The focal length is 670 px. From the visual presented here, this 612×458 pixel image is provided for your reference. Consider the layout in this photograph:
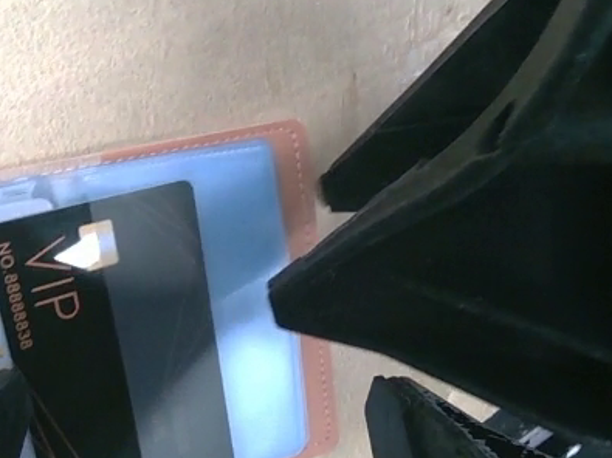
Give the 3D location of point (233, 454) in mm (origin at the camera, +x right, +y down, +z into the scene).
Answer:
(-21, 65, 188)

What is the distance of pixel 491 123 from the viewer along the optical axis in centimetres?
11.2

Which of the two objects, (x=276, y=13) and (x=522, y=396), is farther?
(x=276, y=13)

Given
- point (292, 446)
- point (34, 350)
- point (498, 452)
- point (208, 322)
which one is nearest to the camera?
point (498, 452)

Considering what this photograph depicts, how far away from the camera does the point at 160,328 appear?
0.547ft

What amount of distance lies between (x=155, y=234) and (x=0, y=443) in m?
0.062

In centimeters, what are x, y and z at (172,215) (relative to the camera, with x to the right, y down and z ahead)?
(-3.4, -0.3, 16.7)

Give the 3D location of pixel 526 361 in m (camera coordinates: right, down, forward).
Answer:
(0.043, 0.026, 0.134)

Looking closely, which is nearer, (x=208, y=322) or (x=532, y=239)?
(x=532, y=239)

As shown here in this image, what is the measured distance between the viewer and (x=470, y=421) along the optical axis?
11.9 cm

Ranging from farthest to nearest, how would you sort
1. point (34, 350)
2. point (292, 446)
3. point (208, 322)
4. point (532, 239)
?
point (292, 446)
point (208, 322)
point (34, 350)
point (532, 239)

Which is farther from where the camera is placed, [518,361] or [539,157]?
[518,361]

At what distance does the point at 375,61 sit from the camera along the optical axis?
205mm

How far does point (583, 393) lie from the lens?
128 millimetres

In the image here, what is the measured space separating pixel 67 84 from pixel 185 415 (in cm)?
9.1

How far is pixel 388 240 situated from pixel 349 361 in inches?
3.70

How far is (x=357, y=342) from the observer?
0.497 feet

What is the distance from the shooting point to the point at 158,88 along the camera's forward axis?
17.1 centimetres

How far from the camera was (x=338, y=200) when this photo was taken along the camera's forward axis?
196 mm

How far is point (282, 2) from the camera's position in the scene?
0.186 meters

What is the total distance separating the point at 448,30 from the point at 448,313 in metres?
0.113

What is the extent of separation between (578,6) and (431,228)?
47 millimetres

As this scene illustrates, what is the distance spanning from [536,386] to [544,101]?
59 mm
